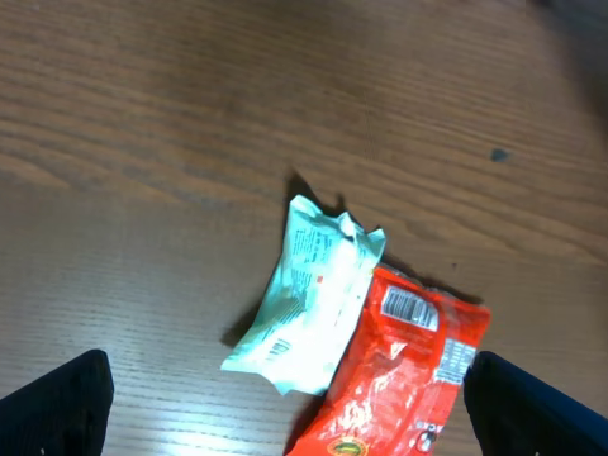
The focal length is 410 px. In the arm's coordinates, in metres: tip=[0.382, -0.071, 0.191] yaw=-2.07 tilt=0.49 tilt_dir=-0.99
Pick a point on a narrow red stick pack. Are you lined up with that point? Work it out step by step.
Narrow red stick pack: at (422, 328)
Spot straight below the gripper: (214, 268)
Offset right in the image ~ 0.144 m
Offset up in the image ~ -0.042 m
Image right, in the arm's axes = (cos(yaw), sin(yaw)) = (cos(-2.07), sin(-2.07)) = (-0.479, -0.878)
Image up, in the arm's axes = (-sin(yaw), cos(yaw)) = (0.878, -0.479)
Move = offset right * image right + offset up * image up = 0.144 * (-0.479, -0.878) + (-0.042) * (0.878, -0.479) = (-0.106, -0.106) m
New position = tip + move = (0.382, -0.071) + (-0.106, -0.106) = (0.276, -0.177) m
Distance to move = sqrt((-0.106)**2 + (-0.106)**2) = 0.150 m
Lined up (within 0.02 m)? 0.150 >= 0.02, so no
